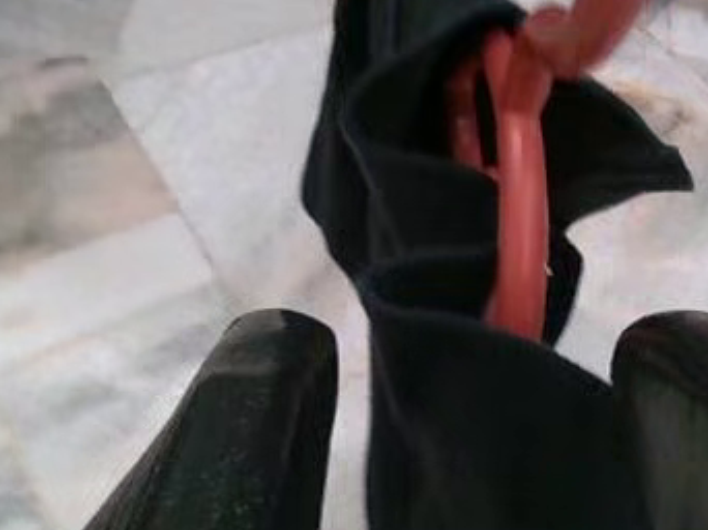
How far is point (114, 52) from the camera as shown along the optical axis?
112.9 centimetres

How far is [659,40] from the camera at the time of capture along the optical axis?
103.6 centimetres

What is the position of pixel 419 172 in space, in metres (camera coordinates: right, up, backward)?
(0.011, 0.015, -0.136)

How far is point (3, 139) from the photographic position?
1.075m

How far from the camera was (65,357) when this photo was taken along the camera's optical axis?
93.2 centimetres

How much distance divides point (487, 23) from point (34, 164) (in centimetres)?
100.9

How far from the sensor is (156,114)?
1077mm

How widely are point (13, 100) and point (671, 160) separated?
3.598ft

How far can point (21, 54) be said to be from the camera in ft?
3.733

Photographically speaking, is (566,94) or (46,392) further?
(46,392)

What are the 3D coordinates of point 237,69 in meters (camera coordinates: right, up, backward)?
(-0.149, 0.253, -1.103)

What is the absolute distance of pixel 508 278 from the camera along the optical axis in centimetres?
11.8

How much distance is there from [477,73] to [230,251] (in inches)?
33.60

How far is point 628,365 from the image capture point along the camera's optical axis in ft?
0.296

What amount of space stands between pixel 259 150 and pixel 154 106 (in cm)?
15.5

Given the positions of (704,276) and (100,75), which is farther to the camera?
(100,75)

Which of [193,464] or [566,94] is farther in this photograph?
[566,94]

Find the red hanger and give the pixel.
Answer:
(524, 193)
